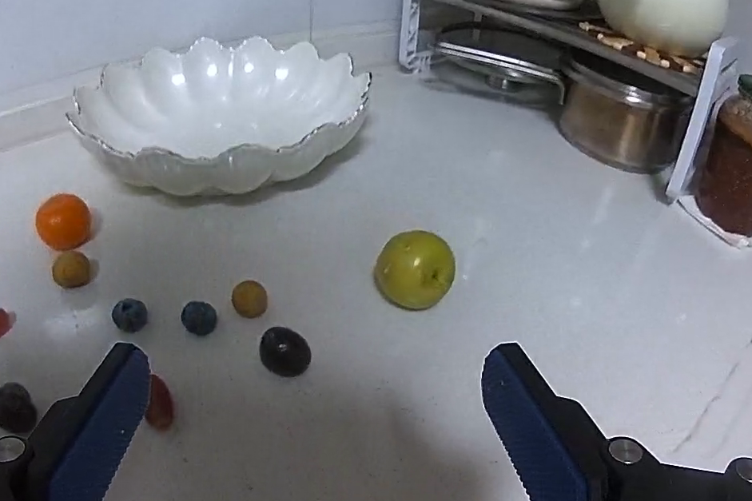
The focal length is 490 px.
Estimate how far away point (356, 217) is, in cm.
38.4
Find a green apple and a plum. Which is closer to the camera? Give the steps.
Green apple: at (415, 268), depth ≈ 28.2 cm
Plum: at (285, 350), depth ≈ 25.6 cm
Compare the depths: 25.6 < 28.2
Answer: plum
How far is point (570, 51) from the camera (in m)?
0.464
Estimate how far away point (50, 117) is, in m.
0.499
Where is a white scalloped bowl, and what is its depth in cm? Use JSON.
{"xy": [222, 164], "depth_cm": 34.0}
